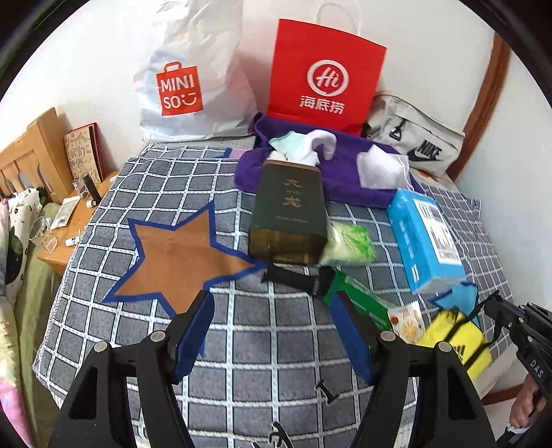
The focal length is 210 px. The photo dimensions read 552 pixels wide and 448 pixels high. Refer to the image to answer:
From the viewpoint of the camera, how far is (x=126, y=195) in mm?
278

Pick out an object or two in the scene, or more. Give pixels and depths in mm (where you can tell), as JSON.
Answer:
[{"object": "white pouch", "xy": [379, 169], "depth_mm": 364}, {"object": "green tissue pack", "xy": [348, 245], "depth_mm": 252}, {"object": "dark green box", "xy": [289, 214], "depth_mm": 213}, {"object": "purple towel", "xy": [348, 193], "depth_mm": 305}, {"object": "wooden nightstand", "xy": [76, 221]}]

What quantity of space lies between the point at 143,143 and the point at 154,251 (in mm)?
509

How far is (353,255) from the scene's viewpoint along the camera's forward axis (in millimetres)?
244

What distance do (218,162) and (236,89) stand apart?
144 millimetres

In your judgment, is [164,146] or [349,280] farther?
[164,146]

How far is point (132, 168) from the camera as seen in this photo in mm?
315

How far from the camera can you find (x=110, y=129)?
1.509 feet

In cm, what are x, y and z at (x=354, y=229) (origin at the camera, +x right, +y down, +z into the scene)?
(10.9, -1.3, 27.1)

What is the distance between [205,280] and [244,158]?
181 mm

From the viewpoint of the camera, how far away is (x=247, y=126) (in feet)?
1.286

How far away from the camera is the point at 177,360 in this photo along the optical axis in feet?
0.205

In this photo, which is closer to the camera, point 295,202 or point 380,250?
point 295,202

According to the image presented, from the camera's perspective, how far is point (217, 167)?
1.119ft

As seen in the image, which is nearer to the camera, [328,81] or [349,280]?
[349,280]

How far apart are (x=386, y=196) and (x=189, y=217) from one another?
303 millimetres

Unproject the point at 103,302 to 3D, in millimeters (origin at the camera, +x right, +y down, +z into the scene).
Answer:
(-194, 72, 178)

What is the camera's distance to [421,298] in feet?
0.784
